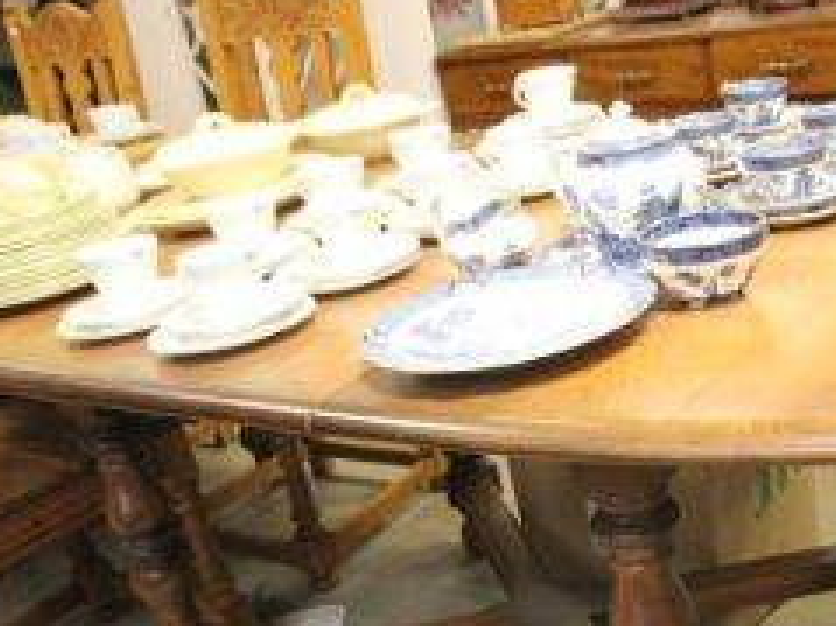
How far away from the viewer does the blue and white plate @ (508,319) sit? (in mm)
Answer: Roughly 1274 mm
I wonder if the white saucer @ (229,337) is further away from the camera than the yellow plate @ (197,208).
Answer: No
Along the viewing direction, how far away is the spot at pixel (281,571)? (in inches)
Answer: Roughly 96 in
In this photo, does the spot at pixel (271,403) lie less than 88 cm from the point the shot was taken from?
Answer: No
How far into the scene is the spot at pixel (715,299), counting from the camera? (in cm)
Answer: Roughly 129 cm
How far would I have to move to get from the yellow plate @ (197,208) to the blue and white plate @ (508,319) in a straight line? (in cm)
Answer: Roughly 71 cm
